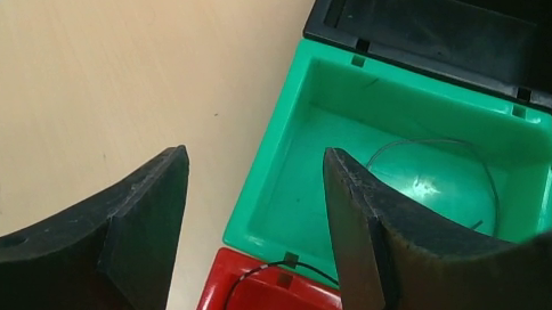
- If the black bin located at (471, 0) were knocked straight sideways toward the farther of the photo's left and right edges, which edge would it head for, right or left?
- left
- Would the black bin located at (471, 0) have to move leftward in the picture to reach its centre?
- yes
